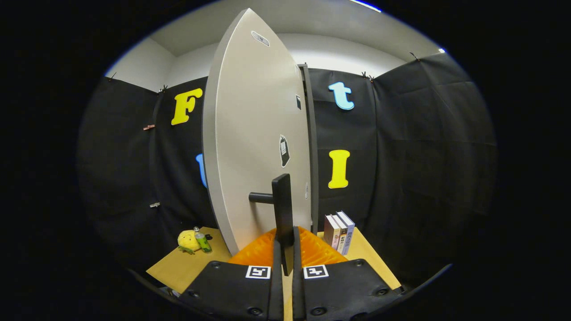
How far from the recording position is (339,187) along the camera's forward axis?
102.8 cm

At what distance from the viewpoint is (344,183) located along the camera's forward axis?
1.027m

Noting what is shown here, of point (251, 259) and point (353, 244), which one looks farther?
point (353, 244)

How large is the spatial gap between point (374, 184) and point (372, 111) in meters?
0.682

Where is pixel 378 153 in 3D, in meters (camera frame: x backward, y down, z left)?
(-0.988, -0.114, -0.697)

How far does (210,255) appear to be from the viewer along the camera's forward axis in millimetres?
550

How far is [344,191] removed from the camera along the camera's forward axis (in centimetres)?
103.6

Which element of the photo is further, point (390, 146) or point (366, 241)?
point (390, 146)

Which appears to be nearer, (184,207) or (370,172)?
(184,207)

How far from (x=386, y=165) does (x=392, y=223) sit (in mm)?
513

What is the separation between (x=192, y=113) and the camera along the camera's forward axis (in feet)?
2.494

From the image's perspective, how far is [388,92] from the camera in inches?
30.08

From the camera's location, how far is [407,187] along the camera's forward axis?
0.722 m

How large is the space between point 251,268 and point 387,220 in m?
1.211

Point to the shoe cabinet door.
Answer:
(256,147)

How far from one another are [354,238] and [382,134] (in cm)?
86.7

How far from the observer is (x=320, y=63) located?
0.858m

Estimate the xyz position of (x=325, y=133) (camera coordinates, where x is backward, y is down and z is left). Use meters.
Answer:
(-0.940, -0.256, -0.241)
